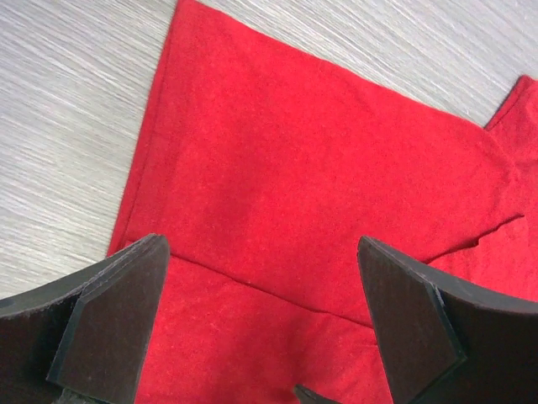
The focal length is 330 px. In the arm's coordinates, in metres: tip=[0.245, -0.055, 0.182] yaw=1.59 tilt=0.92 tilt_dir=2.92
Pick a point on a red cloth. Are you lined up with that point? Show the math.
Red cloth: pixel (275, 157)
Going straight down, the gripper lands at: (210, 223)
Offset right in the image: about 0.062 m
Offset up in the image: about 0.064 m
Image right, in the arm's axes = (cos(yaw), sin(yaw)) = (cos(1.59), sin(1.59)) = (-0.019, 1.000)
Image up, in the arm's axes = (-sin(yaw), cos(yaw)) = (-1.000, -0.019)
Move = offset right * image right + offset up * image up = 0.062 * (-0.019, 1.000) + 0.064 * (-1.000, -0.019) = (-0.065, 0.061) m
Target = tip + move = (0.245, -0.055) + (-0.065, 0.061) = (0.180, 0.006) m
Length of the move = sqrt((-0.065)^2 + 0.061^2) = 0.089 m
Lined up (within 0.02 m)? 0.089 >= 0.02, so no
